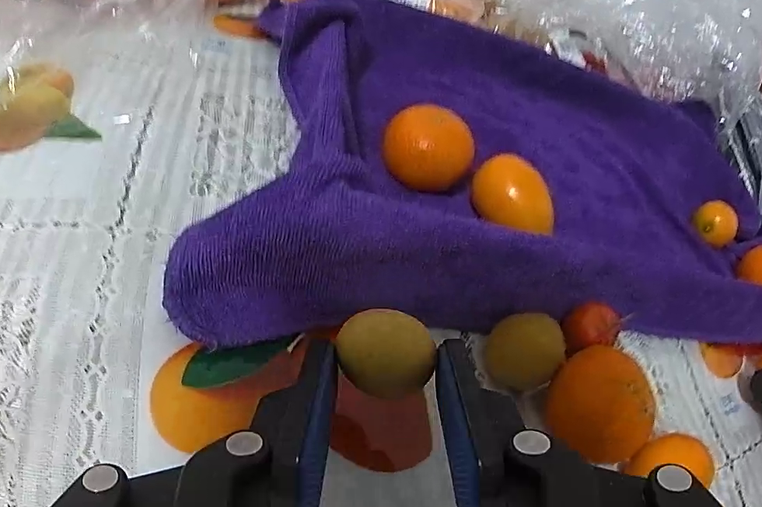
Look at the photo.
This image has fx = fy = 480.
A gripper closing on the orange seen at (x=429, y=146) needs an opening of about 4 cm.
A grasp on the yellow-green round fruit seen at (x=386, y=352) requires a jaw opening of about 2 cm.
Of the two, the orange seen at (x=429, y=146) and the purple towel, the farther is the orange.
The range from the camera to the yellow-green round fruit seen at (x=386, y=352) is 11 cm.
